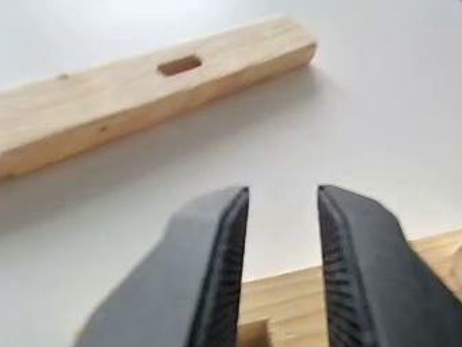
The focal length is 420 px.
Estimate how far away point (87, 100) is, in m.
0.208
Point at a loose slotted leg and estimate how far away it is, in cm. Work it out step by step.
Position in the image: (100, 98)
Edges: (97, 67), (118, 138)
Apparent size = √((118 − 97)² + (138 − 67)²) = 74 px
Physical size ≈ 4.0 cm
Depth = focal length × physical size / apparent size = 420 × 4.0 / 74 = 22.7 cm
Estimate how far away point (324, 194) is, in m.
0.094
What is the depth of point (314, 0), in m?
0.387
